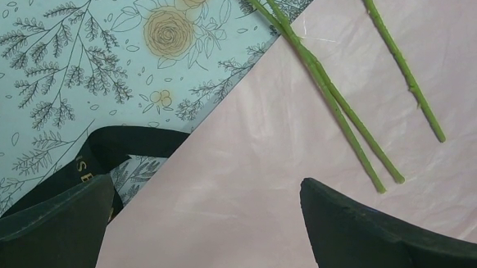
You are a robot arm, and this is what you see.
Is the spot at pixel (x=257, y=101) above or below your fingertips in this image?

above

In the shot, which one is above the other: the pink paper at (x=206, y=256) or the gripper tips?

the gripper tips

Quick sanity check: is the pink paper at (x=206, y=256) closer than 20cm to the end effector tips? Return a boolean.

true

